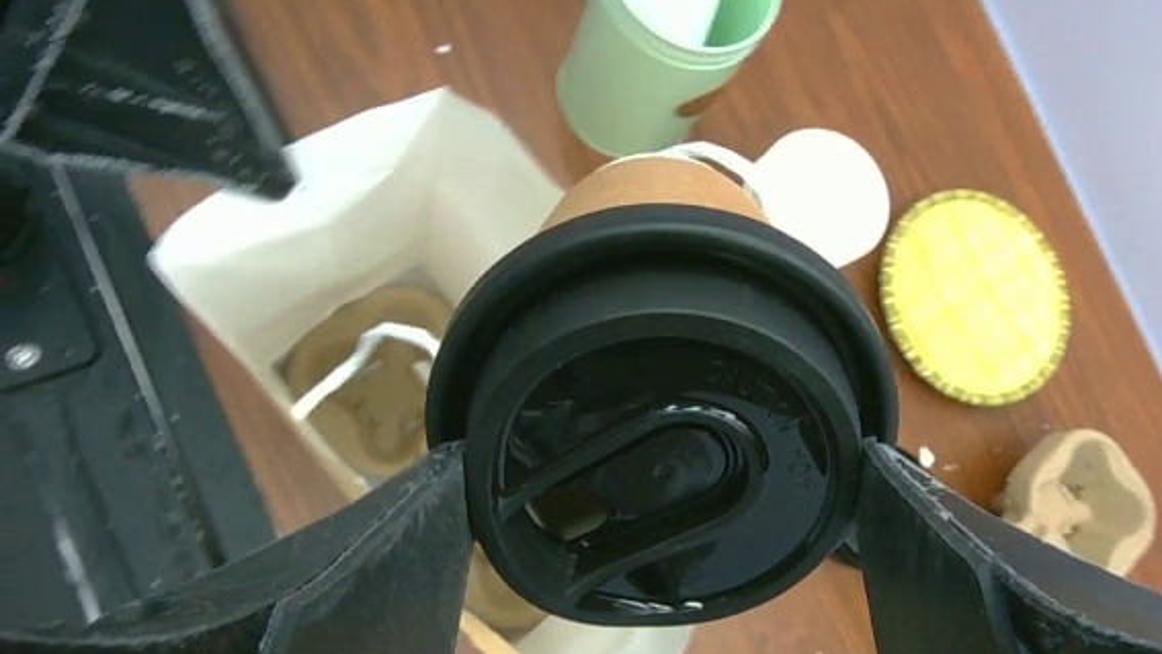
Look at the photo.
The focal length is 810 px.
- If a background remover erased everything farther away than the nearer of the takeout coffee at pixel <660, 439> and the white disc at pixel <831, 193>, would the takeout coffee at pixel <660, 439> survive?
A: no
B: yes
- B: yes
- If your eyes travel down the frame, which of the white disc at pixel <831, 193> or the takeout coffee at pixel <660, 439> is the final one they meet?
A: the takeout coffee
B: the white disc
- A: the takeout coffee
